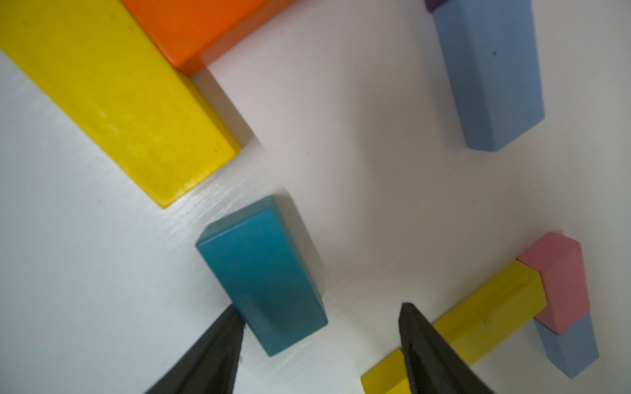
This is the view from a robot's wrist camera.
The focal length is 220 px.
Q1. At what distance from the camera does the wide yellow block near (120,92) appear? Give it in centimetres. Return JSON.
A1. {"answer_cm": 6.5}

Q2. Which is nearest the camera out of the surface at (451,244) and the teal block near (262,273)? Return JSON.
A2. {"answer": "teal block near (262,273)"}

Q3. Need the farther of the surface at (374,305) and the surface at (81,180) from the camera. Return JSON.
A3. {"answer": "surface at (374,305)"}

Q4. Which has the larger distance to the camera, the surface at (572,270) or the surface at (82,112)? Return JSON.
A4. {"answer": "surface at (572,270)"}

Q5. I need to know which is nearer the camera, the surface at (459,273) or the surface at (111,108). Return JSON.
A5. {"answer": "surface at (111,108)"}

Q6. How far is the surface at (82,112) to the teal block near (262,273)? Give it in centimetres. Return JSON.
A6. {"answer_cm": 7.3}

Q7. how far is the wide yellow block near (120,92) from the surface at (81,180) in real life
Give it in centimetres. Return JSON.
A7. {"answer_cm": 3.6}

